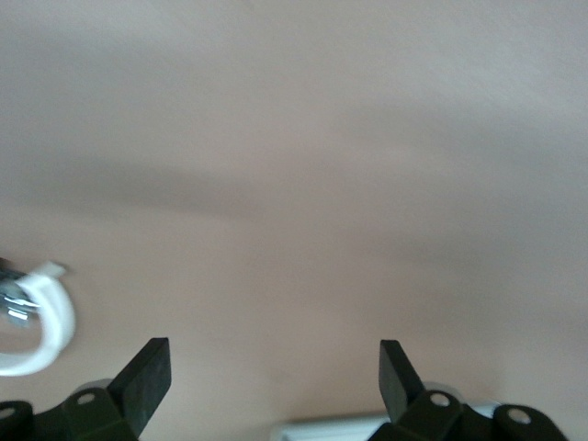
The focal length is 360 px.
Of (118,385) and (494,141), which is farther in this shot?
(494,141)

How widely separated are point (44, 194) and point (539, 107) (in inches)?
17.55

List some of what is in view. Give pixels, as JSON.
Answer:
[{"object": "white ring", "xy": [50, 313]}]

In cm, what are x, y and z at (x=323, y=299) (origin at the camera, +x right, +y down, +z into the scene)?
(2.8, 7.9, 37.6)

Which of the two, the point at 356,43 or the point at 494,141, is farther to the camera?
the point at 494,141

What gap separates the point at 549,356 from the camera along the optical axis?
40.7 cm

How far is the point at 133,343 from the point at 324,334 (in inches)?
8.56

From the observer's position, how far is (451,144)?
307mm

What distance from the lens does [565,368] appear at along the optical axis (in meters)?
0.415

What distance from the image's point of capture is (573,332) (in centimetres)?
39.1

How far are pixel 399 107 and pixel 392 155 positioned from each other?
41 mm

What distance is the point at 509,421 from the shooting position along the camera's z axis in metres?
0.094

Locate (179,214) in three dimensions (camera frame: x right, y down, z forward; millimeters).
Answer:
(-111, -9, 337)

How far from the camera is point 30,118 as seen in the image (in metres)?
0.303

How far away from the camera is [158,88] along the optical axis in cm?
29.2

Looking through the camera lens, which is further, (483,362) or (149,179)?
(483,362)

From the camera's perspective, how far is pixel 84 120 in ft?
0.993

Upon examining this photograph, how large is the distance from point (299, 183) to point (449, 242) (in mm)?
158
